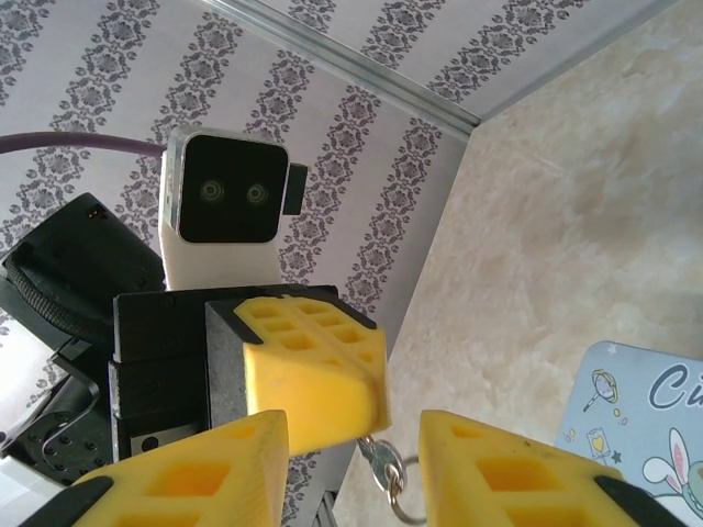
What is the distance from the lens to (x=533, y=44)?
0.59 metres

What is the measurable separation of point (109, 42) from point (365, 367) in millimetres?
795

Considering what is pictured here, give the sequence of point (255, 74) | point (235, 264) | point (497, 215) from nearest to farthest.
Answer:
point (235, 264), point (497, 215), point (255, 74)

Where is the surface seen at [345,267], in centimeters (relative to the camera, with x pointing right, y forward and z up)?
(-1.1, 78.3, 0.2)

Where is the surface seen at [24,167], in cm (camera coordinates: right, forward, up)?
(-50.5, 66.0, 15.6)

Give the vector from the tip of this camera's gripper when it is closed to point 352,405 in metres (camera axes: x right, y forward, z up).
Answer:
(-0.001, 0.022, -0.002)

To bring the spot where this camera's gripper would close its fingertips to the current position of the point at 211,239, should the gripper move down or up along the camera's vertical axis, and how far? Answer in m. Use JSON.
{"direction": "up", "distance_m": 0.047}

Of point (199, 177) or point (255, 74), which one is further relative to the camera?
point (255, 74)

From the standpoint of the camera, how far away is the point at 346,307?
16.3cm

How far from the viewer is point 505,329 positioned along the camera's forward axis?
18.28 inches

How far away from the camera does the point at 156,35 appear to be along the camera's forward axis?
707mm

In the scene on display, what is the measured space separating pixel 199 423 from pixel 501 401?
335 mm

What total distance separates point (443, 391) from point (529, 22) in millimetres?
486

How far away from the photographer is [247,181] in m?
0.17

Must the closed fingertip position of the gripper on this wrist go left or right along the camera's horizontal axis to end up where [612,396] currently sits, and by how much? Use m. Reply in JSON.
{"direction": "right", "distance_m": 0.137}

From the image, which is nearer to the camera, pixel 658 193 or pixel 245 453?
pixel 245 453

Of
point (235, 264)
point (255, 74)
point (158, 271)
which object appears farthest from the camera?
point (255, 74)

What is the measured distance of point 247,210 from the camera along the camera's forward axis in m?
0.17

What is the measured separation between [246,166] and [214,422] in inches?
3.71

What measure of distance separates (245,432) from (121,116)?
75.9 centimetres

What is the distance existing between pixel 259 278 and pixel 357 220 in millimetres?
612

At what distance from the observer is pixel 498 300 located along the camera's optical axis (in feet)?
1.64

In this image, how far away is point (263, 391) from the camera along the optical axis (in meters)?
0.12

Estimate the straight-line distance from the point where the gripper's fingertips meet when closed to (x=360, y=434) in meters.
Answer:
0.03

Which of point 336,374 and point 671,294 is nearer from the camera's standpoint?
point 336,374

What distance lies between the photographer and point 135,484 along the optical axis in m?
0.06

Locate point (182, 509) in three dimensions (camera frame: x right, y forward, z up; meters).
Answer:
(-0.023, 0.059, -0.033)
